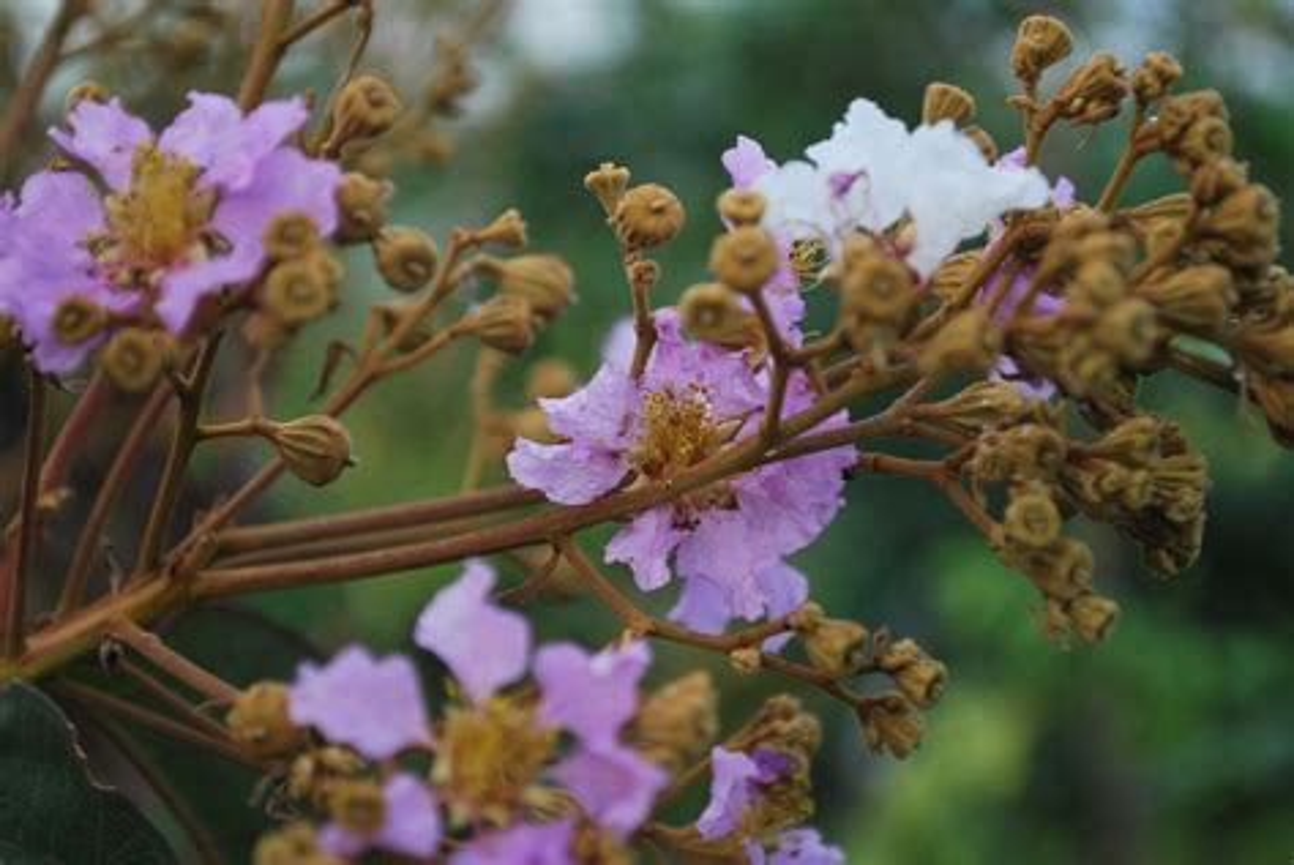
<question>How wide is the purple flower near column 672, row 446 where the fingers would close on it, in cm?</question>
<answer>The real-world width of the purple flower near column 672, row 446 is close to 3.8 cm.</answer>
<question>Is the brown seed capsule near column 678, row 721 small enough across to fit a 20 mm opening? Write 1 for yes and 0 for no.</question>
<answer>1</answer>
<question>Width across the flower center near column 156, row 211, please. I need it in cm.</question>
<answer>The estimated width of the flower center near column 156, row 211 is 1.5 cm.</answer>
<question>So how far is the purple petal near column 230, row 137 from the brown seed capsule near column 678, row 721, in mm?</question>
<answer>The straight-line distance between the purple petal near column 230, row 137 and the brown seed capsule near column 678, row 721 is 94 mm.</answer>
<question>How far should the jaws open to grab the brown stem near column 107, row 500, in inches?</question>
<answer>The width of the brown stem near column 107, row 500 is 0.1 in.</answer>
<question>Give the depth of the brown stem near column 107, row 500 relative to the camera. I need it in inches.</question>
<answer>The range from the camera to the brown stem near column 107, row 500 is 17.1 in.</answer>
